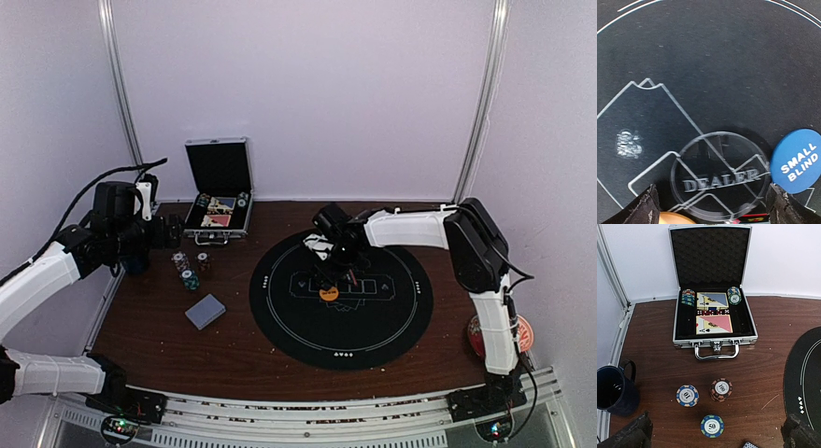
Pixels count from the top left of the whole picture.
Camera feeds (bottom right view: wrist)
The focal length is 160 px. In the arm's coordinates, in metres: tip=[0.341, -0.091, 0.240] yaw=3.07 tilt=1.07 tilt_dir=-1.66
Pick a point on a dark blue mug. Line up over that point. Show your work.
Dark blue mug: at (611, 390)
Going straight down, the gripper lands at: (712, 439)
Error right in the image ≈ -0.233 m
Error up in the image ≈ 0.080 m
Image right, in the arm's axes = (cos(yaw), sin(yaw)) = (cos(3.07), sin(3.07)) = (-0.997, 0.072)
Image up, in the arm's axes = (-sin(yaw), cos(yaw)) = (-0.072, -0.997)
Move = error right × image right + error up × image up = -0.233 × (-0.997, 0.072) + 0.080 × (-0.072, -0.997) = (0.227, -0.097) m
Goal = tip + move = (0.341, -0.091) + (0.227, -0.097) = (0.568, -0.188) m
Length of the move = √(0.227² + (-0.097)²) = 0.247 m
Lined up to begin with (within 0.02 m)? 0.247 ≥ 0.02, so no
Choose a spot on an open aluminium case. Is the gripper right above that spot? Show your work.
Open aluminium case: at (713, 314)
Going straight down, the gripper lands at: (712, 439)
Error right in the image ≈ -0.002 m
Error up in the image ≈ 0.312 m
Image right, in the arm's axes = (cos(yaw), sin(yaw)) = (cos(3.07), sin(3.07)) = (-0.997, 0.072)
Image up, in the arm's axes = (-sin(yaw), cos(yaw)) = (-0.072, -0.997)
Move = error right × image right + error up × image up = -0.002 × (-0.997, 0.072) + 0.312 × (-0.072, -0.997) = (-0.020, -0.311) m
Goal = tip + move = (0.341, -0.091) + (-0.020, -0.311) = (0.321, -0.402) m
Length of the move = √((-0.020)² + (-0.311)²) = 0.312 m
Lined up (within 0.02 m)? 0.312 ≥ 0.02, so no
